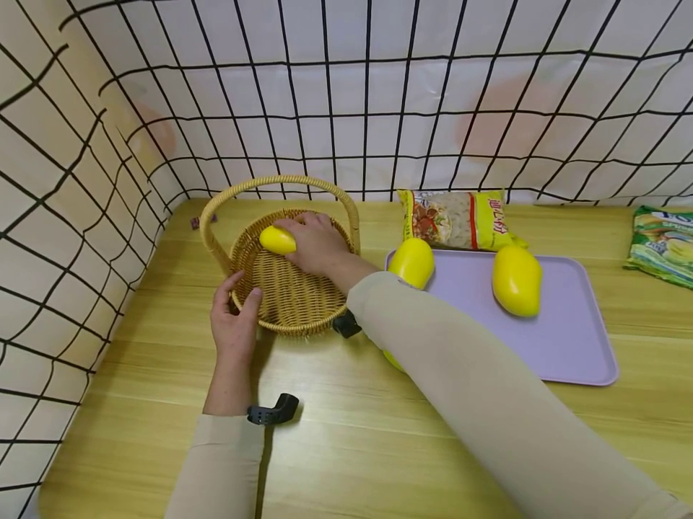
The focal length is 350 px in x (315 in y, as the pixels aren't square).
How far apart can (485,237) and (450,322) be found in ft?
0.993

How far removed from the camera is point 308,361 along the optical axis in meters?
0.508

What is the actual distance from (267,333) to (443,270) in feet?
0.993

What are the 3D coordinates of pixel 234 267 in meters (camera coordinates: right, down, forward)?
(-0.177, 0.014, 0.536)

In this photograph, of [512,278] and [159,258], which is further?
[159,258]

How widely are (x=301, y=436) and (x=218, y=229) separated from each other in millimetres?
425

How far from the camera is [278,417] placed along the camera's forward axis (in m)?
0.430

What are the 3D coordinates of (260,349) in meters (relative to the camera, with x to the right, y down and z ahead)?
(-0.130, 0.150, 0.514)

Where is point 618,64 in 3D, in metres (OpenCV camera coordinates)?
(0.315, -0.254, 0.441)

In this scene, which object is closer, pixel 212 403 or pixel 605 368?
pixel 212 403

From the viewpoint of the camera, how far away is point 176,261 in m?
0.613

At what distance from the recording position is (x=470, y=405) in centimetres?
28.4

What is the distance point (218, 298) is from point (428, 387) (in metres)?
0.305

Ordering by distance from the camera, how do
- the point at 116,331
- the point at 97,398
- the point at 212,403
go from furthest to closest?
1. the point at 116,331
2. the point at 97,398
3. the point at 212,403

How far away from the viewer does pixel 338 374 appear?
497mm

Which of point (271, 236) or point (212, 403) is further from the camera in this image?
point (271, 236)

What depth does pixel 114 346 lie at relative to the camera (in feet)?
1.686

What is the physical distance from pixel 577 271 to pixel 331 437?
456mm

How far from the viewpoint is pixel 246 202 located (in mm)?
689

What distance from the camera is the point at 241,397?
0.427 metres

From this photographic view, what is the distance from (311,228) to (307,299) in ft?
0.433

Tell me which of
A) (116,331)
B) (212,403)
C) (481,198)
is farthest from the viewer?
(481,198)

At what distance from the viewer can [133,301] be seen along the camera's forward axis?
1.832 feet
